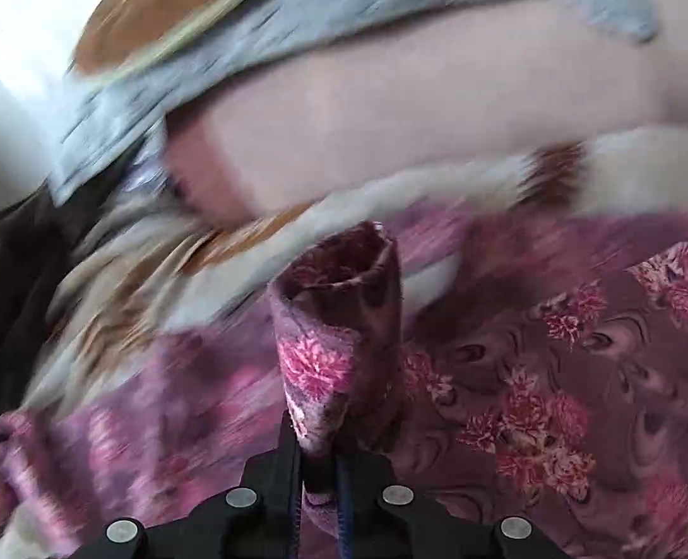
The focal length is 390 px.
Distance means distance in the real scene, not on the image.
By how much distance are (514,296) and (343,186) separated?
0.733ft

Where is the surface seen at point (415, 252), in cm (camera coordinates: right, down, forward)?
(4.2, -1.6, 22.7)

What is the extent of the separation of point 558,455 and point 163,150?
0.461 meters

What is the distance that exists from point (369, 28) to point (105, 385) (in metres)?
0.388

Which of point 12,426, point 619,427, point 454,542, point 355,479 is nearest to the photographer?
point 454,542

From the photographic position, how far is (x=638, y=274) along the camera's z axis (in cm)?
17.1

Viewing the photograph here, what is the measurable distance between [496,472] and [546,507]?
29mm

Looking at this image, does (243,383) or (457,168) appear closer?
(243,383)

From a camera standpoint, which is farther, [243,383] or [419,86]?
[419,86]

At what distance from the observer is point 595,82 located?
259 millimetres

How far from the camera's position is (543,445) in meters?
0.147

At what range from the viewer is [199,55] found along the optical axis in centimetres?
25.2

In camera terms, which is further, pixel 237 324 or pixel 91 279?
pixel 91 279

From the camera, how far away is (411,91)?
0.306 meters

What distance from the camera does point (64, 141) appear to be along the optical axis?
0.307 m

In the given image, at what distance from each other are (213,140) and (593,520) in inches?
16.62

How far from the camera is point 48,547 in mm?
187

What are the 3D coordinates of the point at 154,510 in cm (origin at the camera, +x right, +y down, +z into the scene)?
(-11.5, 14.1, 18.7)

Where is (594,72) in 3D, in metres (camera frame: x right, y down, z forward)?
(0.223, -0.187, 0.253)

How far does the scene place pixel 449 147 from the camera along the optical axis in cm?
33.2

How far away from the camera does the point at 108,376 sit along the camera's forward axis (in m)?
0.302

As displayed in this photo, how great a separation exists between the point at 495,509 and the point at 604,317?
0.363 ft

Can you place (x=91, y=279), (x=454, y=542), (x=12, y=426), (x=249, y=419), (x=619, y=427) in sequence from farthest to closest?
(x=91, y=279) → (x=12, y=426) → (x=249, y=419) → (x=619, y=427) → (x=454, y=542)
